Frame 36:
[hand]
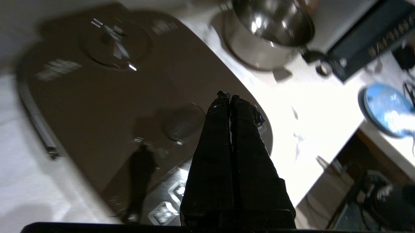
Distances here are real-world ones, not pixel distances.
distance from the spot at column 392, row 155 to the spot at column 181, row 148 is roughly 27 in
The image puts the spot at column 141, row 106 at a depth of 10 in.
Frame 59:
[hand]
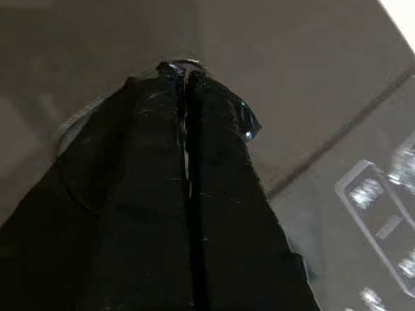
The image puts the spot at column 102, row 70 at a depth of 6 in.
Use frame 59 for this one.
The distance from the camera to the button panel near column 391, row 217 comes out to 7 in.
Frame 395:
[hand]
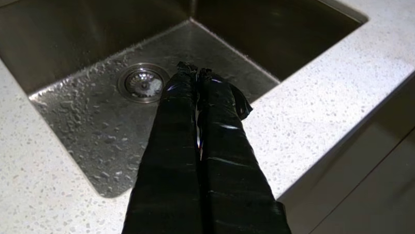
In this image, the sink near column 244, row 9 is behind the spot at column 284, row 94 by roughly 12 in.
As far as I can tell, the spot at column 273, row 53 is 29 in from the camera.
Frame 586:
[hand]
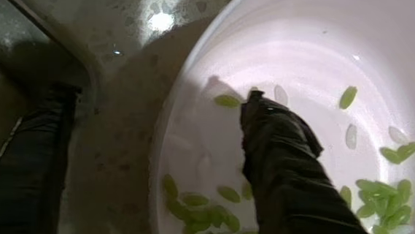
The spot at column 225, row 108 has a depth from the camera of 7 in.
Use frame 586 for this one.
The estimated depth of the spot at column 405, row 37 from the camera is 7 in.
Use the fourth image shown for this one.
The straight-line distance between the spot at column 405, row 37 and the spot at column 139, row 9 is 3 in.
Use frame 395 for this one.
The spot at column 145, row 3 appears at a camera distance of 29 in.
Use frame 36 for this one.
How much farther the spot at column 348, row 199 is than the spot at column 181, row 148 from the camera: 9 in.
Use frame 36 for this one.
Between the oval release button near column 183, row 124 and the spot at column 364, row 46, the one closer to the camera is the oval release button near column 183, row 124.
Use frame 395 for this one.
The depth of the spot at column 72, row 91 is 26 in.
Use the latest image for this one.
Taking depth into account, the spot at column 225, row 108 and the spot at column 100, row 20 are 2 in apart.
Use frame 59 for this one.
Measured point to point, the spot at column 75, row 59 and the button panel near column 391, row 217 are 5 in apart.
